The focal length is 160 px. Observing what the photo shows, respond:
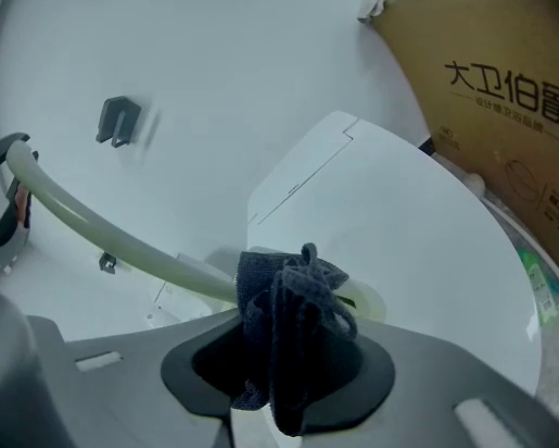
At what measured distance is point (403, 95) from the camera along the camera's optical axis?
42.6 centimetres

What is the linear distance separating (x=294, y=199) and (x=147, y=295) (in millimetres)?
1932

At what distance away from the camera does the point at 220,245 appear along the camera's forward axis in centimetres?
90.7

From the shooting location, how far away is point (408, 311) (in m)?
0.121

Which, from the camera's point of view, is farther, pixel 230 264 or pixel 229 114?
pixel 230 264

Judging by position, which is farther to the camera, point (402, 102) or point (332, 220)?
point (402, 102)

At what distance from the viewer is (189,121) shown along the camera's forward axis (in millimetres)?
470

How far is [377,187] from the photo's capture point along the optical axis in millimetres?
208

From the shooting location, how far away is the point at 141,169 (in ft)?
1.824

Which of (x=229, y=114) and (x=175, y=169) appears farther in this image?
(x=175, y=169)

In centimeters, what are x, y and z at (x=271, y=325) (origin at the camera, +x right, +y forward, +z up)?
(-0.4, 7.6, -5.2)

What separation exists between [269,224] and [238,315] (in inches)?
11.88

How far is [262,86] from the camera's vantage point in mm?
424

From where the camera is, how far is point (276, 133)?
533mm

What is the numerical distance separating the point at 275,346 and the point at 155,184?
80.3 centimetres

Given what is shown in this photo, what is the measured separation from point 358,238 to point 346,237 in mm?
18

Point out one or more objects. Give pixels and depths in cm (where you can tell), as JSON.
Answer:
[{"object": "pale green curved handle", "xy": [104, 229]}, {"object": "dark blue cloth", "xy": [290, 319], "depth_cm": 7.7}, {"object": "large printed cardboard box", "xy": [517, 104]}]

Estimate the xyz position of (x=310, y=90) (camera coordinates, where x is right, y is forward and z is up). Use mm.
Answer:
(103, 441, 431)
